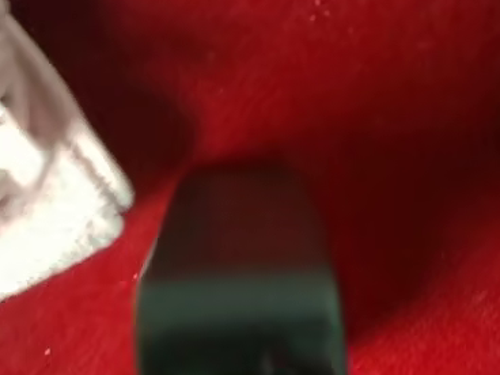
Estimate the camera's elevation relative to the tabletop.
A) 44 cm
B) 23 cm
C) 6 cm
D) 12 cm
B
